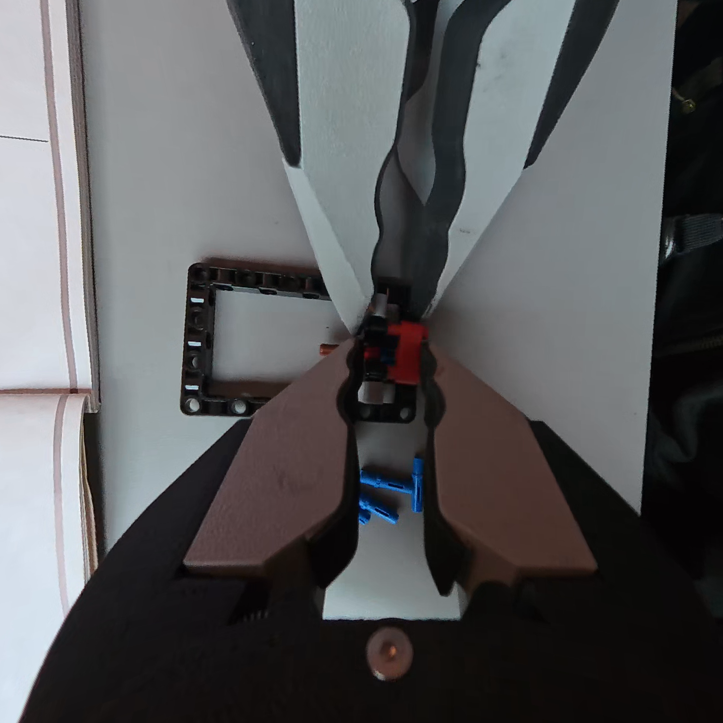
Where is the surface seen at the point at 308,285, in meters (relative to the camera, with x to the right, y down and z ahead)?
(-0.019, -0.029, 0.156)

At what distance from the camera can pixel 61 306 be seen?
0.15 m

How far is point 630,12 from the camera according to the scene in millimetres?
179

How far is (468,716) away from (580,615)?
23mm

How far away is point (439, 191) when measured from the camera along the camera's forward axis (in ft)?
0.41

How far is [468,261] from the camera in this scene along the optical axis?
171 millimetres

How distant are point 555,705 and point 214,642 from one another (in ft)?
0.14

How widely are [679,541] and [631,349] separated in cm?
11.0

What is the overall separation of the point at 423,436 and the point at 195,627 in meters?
0.12

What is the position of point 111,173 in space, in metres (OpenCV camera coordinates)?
(-0.089, -0.068, 0.153)

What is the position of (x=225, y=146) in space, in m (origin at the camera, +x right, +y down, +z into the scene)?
(-0.050, -0.081, 0.158)

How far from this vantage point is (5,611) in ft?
0.47

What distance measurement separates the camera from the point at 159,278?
15.5 cm

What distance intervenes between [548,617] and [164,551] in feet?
0.20

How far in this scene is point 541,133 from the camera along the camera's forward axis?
0.11 metres

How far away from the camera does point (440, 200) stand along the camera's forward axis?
12.4cm

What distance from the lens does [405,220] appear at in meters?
0.17
